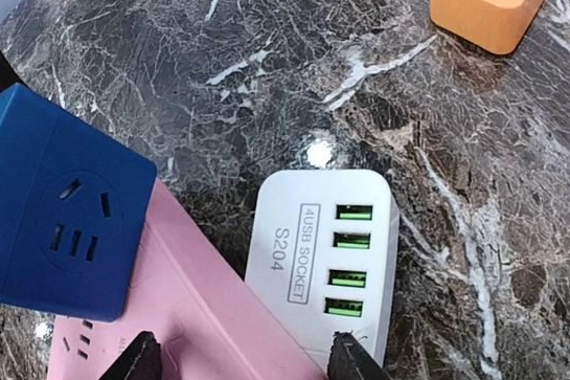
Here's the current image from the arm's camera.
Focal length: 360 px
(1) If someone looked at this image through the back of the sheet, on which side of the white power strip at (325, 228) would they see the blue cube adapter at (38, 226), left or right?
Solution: Right.
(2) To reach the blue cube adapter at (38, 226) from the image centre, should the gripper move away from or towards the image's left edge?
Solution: Towards.
